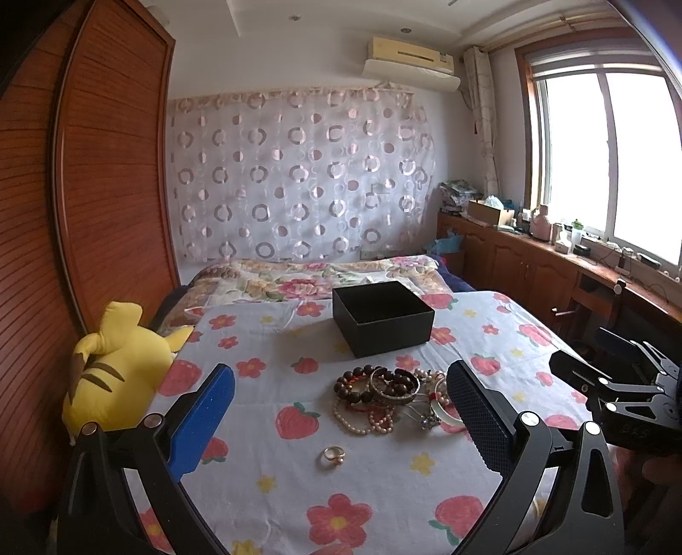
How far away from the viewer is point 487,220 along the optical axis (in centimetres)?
169.0

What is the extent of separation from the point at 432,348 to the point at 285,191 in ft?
6.315

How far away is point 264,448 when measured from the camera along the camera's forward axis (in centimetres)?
22.6

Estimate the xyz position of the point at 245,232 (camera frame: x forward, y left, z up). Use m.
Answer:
(2.060, 0.796, 0.481)

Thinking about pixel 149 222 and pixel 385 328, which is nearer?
pixel 385 328

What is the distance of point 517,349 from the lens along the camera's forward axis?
36.2 cm

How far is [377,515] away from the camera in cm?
16.1

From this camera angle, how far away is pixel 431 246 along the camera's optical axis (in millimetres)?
1991

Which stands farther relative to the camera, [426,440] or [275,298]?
[275,298]

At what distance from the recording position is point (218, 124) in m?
1.642

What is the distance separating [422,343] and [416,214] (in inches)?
81.33

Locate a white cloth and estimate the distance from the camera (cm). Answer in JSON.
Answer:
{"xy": [383, 477], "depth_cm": 19.7}

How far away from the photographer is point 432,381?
0.299m

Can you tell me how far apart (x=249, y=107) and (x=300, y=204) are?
96.2 cm

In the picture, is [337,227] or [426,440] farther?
[337,227]

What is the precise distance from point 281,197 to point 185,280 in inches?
44.84

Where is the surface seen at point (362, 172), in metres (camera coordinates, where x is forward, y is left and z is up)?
(2.029, -0.187, 0.980)

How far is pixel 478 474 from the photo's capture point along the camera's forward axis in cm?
18.3
